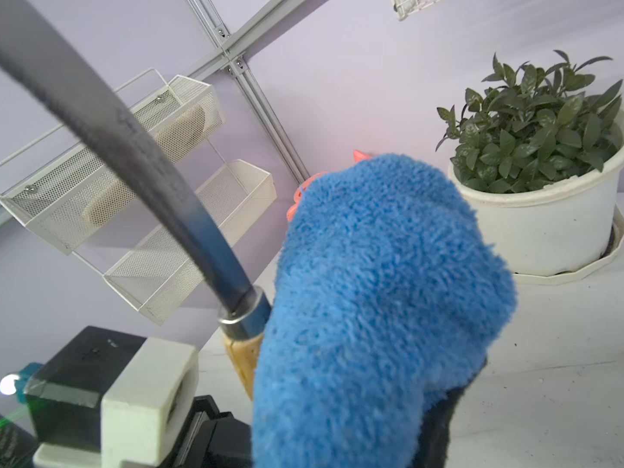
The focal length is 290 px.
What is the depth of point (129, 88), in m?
0.529
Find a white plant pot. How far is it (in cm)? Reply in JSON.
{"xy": [548, 228], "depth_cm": 29.8}
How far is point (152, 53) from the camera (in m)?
0.551
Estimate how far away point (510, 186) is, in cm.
29.4
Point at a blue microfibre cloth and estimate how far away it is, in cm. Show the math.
Position in the image: (395, 290)
Endpoints: (267, 324), (480, 367)
Size in the image = √((480 − 267)² + (367 − 324)²) = 217 px
True size ≈ 4.9 cm
Distance = focal length × true size ÷ size in the image = 290 × 4.9 ÷ 217 = 6.5 cm
